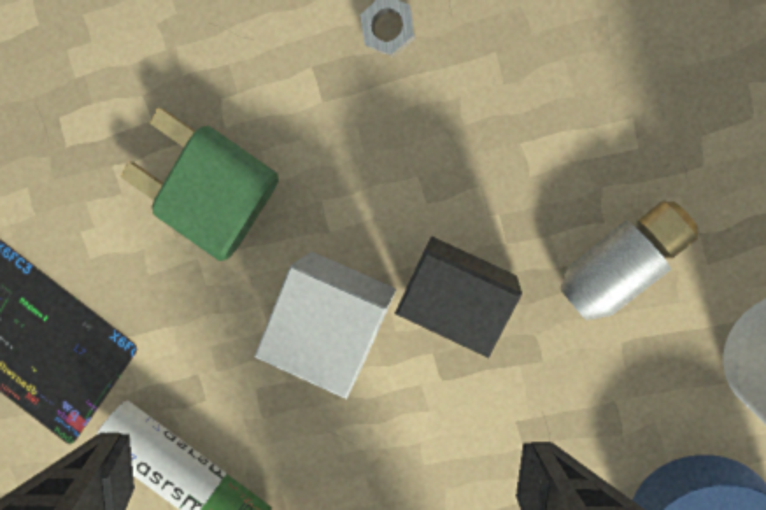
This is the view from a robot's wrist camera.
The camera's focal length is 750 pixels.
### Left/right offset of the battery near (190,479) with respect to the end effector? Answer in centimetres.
5.2 centimetres left

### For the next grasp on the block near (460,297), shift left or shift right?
Right

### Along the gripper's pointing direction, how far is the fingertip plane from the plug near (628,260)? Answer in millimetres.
78 millimetres

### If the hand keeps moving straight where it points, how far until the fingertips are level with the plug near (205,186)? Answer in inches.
4.3 inches

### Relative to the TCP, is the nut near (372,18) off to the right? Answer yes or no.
Yes

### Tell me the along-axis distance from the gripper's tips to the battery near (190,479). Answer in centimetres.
9.1 centimetres

